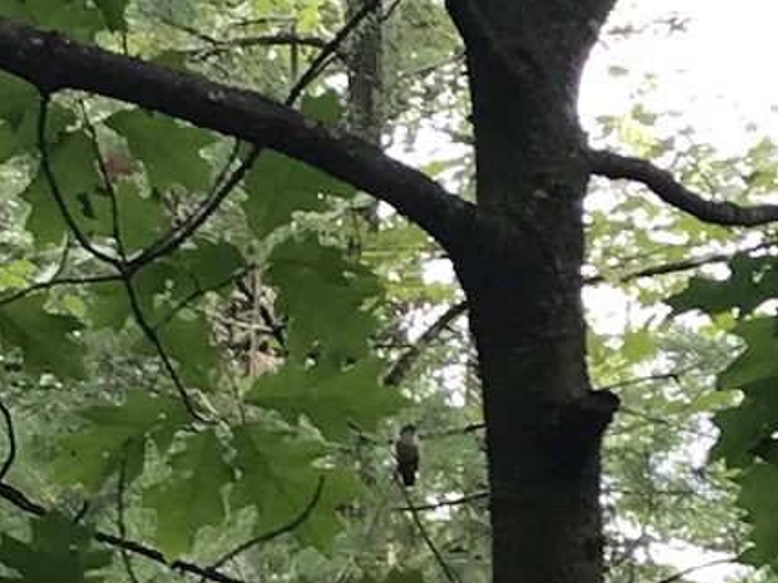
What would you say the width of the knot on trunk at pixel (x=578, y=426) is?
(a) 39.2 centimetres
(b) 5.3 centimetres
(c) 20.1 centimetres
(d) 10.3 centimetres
(b) 5.3 centimetres
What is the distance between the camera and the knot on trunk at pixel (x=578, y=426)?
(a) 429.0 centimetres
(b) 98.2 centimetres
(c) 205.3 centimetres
(c) 205.3 centimetres
